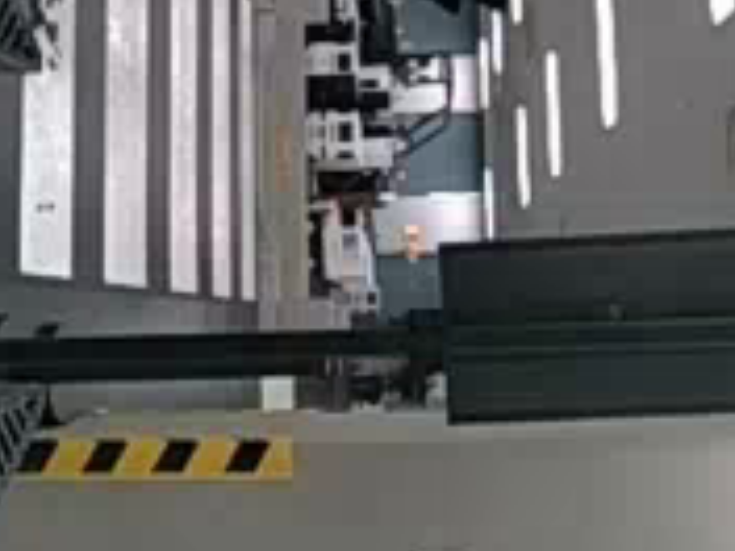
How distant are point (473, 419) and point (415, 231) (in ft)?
17.604

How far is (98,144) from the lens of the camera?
327.4cm

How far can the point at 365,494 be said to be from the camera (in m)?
2.391

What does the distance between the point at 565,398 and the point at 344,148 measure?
5331 millimetres

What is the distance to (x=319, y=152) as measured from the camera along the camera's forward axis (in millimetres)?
6857

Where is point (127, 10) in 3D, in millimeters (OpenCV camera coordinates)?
(-974, -1077, 3583)

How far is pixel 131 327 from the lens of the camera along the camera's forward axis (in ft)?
12.032

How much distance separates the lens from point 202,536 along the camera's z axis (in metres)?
2.410

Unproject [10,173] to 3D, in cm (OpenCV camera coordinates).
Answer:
(-101.8, -29.3, 253.4)

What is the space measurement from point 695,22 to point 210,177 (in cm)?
265.3

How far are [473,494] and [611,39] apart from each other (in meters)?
3.821

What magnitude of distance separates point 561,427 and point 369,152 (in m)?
4.676

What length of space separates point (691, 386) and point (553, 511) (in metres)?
0.800

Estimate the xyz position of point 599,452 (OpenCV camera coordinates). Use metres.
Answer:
(0.587, 0.448, 2.354)

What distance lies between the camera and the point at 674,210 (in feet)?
15.328

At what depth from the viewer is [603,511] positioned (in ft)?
7.674

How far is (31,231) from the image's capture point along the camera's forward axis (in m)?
2.691

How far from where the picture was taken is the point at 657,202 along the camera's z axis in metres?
4.880
